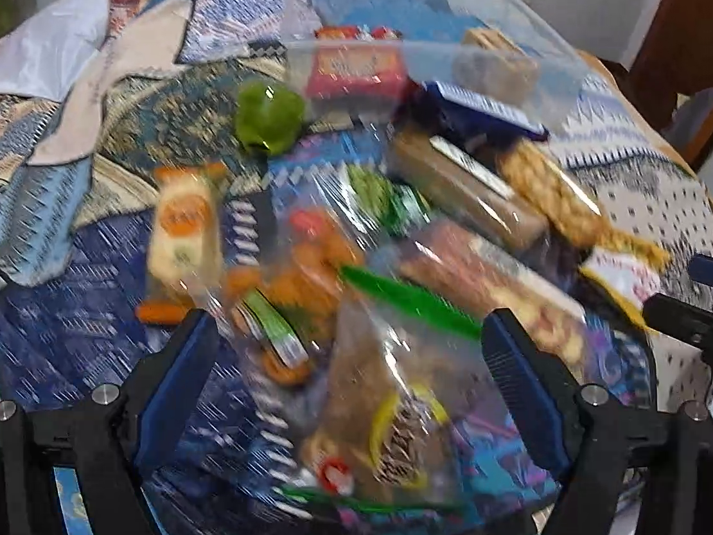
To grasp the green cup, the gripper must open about 5.0 centimeters.
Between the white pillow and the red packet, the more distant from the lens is the white pillow.
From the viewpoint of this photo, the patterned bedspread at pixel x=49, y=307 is 19.4 centimeters away.
